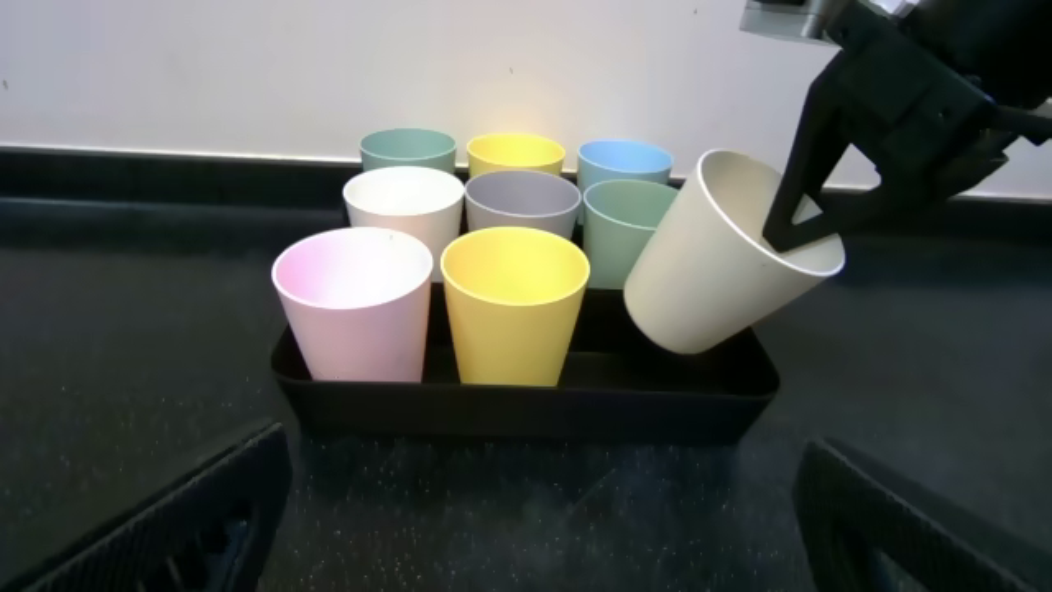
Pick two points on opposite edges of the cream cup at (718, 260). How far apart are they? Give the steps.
Physical span ~ 7.0 cm
Opposite edges: (669, 209), (768, 312)
Apparent span = sqrt((768 - 669)**2 + (312 - 209)**2) = 143 px
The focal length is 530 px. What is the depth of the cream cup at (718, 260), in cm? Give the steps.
Depth = focal length * physical span / apparent span = 530 * 7.0 / 143 = 25.9 cm
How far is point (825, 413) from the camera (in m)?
0.326
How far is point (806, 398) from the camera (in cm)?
33.7
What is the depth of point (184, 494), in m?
0.070
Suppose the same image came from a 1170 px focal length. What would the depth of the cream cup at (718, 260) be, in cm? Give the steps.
Depth = focal length * physical span / apparent span = 1170 * 7.0 / 143 = 57.3 cm
